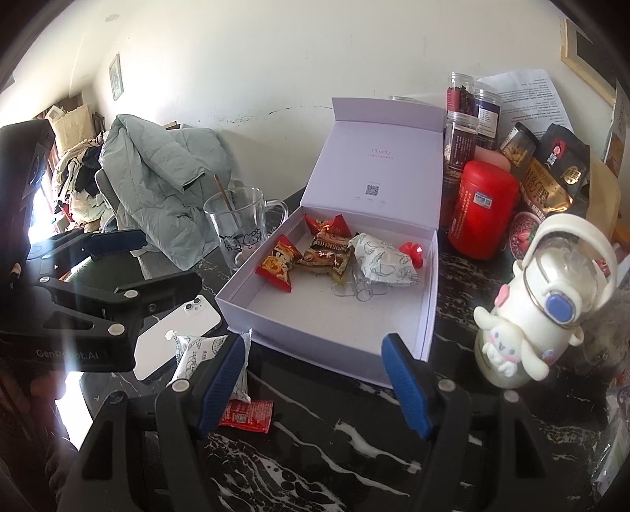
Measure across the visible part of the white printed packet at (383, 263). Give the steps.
Actual size ≈ 9.6 cm
Edge pixels: (354, 251), (420, 279)
Size in the image = √((420 - 354)² + (279 - 251)²) = 72 px
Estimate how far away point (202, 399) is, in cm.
6.9
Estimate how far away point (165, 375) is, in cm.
23.8
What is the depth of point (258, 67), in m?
0.550
